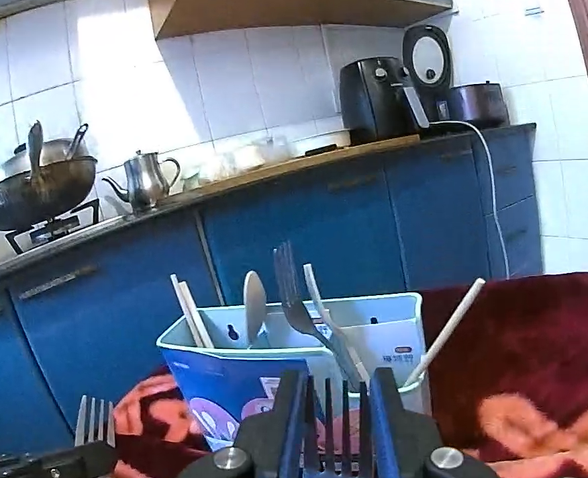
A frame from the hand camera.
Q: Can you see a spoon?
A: Yes.
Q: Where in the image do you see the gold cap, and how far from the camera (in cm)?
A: Not visible.
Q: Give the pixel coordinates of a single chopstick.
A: (451, 323)
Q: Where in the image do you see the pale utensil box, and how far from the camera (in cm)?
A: (387, 327), 27.8 cm
